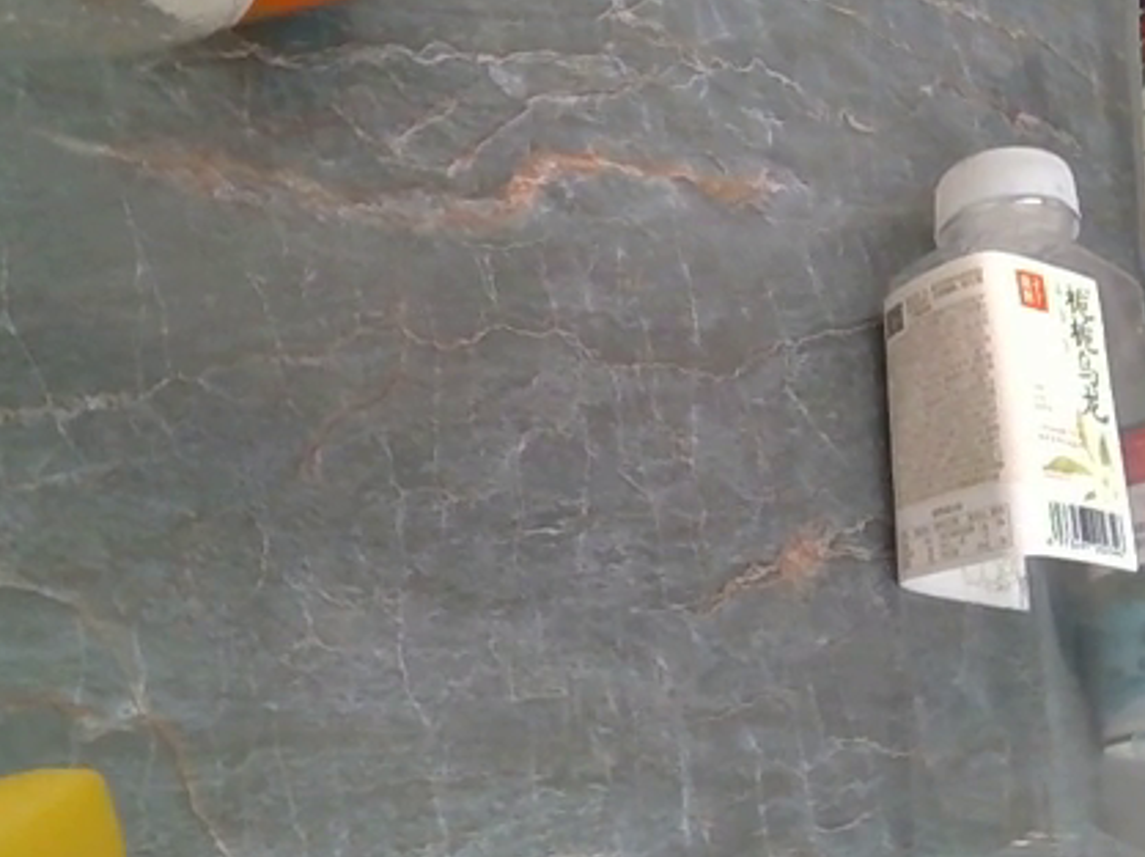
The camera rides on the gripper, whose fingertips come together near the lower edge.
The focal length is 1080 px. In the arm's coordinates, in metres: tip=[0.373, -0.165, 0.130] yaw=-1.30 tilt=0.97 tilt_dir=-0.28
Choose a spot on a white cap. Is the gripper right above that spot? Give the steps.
White cap: pixel (1003, 174)
Where the gripper would land: (243, 813)
Offset right in the image ≈ 0.180 m
Offset up in the image ≈ 0.168 m
Image right, in the arm's axes = (cos(yaw), sin(yaw)) = (cos(-1.30), sin(-1.30)) = (0.267, -0.964)
Image up, in the arm's axes = (-sin(yaw), cos(yaw)) = (0.964, 0.267)
Move = offset right · image right + offset up · image up = 0.180 · (0.267, -0.964) + 0.168 · (0.964, 0.267) = (0.210, -0.129) m
Target = tip + move = (0.373, -0.165) + (0.210, -0.129) = (0.583, -0.294) m
Length of the move = √(0.210² + (-0.129)²) = 0.246 m
Lined up (within 0.02 m)? 0.246 ≥ 0.02, so no
